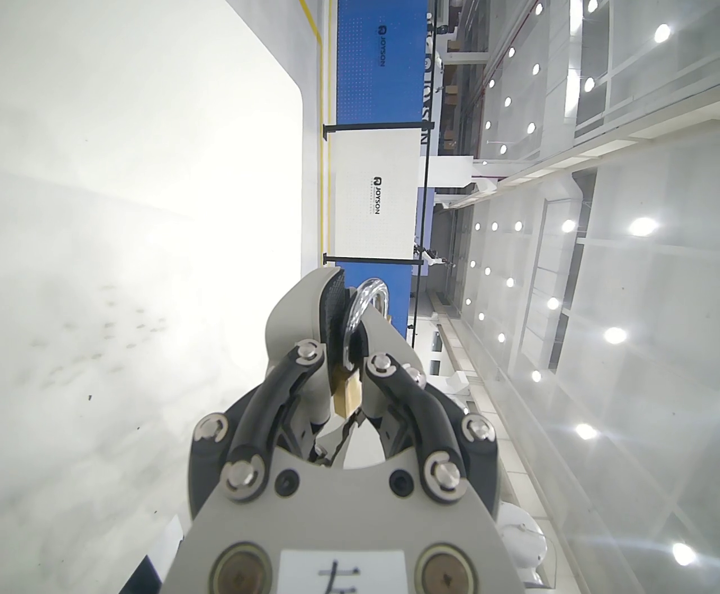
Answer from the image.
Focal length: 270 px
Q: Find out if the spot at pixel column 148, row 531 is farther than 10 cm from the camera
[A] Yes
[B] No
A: A
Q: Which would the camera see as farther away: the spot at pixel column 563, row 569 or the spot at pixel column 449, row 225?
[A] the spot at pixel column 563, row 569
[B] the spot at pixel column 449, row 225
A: B
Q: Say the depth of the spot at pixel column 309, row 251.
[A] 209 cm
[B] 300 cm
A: B
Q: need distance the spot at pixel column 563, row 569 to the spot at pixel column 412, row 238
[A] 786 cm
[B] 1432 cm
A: A
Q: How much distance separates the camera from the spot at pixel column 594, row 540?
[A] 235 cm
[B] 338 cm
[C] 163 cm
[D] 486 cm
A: D
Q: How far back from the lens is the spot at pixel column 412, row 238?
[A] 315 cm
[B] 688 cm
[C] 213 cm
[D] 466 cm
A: A
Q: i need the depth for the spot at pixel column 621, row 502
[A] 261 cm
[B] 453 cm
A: B
